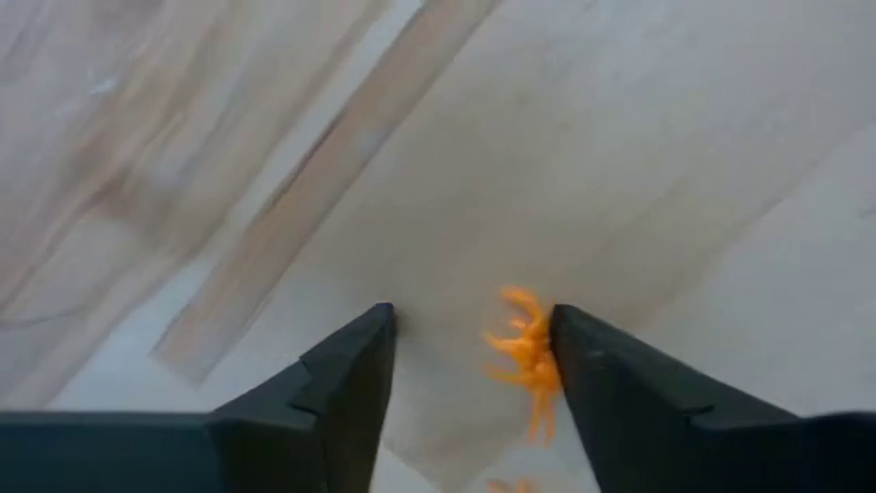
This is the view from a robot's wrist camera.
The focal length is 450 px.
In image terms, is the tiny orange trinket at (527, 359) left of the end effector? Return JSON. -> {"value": false}
